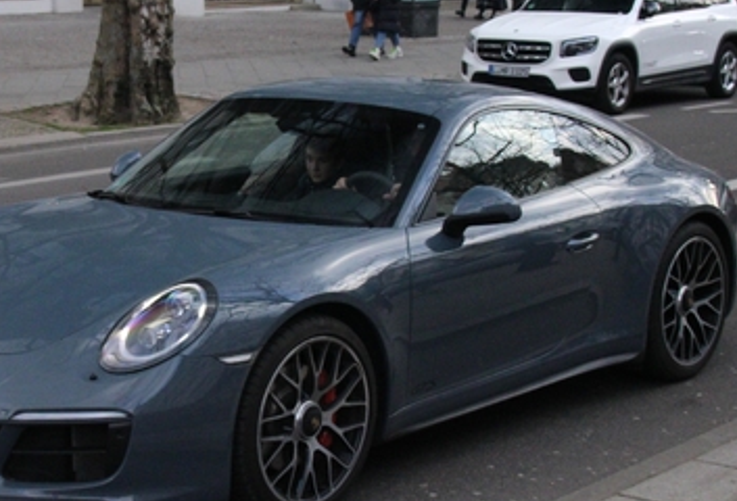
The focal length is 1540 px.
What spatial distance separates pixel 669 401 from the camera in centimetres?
699

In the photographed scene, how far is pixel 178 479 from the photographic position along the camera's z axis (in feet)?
15.7

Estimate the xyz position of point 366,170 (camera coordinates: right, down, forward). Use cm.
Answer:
(-1, -31, 594)

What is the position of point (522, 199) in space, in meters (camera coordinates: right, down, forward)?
(0.62, -0.21, 6.29)

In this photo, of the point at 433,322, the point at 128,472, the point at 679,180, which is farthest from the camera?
the point at 679,180

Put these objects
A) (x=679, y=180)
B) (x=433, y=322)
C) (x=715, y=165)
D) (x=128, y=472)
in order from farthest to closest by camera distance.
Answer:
1. (x=715, y=165)
2. (x=679, y=180)
3. (x=433, y=322)
4. (x=128, y=472)

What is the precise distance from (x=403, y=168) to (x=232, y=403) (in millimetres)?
1435

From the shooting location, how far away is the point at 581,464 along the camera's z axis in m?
6.12

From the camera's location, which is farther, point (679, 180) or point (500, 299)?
point (679, 180)

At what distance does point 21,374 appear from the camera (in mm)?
4684

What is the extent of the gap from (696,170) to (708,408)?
46.9 inches

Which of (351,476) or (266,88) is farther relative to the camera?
(266,88)

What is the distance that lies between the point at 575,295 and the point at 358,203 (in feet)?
3.74

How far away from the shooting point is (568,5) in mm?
20505

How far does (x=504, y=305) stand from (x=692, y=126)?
12.4m

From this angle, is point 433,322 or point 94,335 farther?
point 433,322

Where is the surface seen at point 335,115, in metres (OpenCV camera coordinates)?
(-0.13, -0.54, 6.19)

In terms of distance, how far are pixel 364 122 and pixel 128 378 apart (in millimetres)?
1831

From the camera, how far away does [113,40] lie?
16.9m

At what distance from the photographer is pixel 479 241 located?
232 inches

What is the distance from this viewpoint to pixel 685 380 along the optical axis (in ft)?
23.9

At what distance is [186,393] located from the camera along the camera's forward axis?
4748 mm

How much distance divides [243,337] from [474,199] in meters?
1.23
